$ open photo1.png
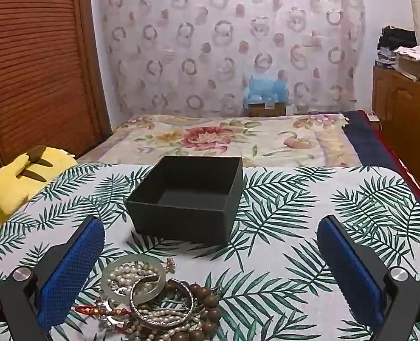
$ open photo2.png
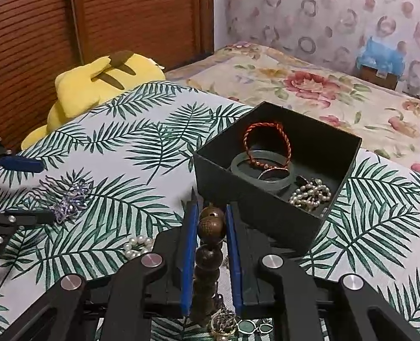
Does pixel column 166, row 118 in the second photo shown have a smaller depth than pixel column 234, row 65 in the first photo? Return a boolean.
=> true
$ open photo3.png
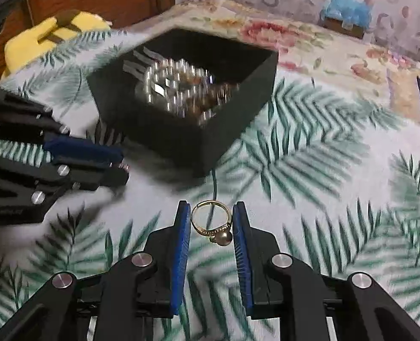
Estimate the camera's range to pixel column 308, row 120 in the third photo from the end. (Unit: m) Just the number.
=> 1.40
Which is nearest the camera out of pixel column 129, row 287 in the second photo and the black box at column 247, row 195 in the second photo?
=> pixel column 129, row 287 in the second photo
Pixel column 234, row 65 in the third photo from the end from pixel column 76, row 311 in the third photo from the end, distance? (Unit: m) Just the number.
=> 2.14
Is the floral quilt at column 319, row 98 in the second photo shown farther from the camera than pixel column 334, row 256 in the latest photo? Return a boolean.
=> true
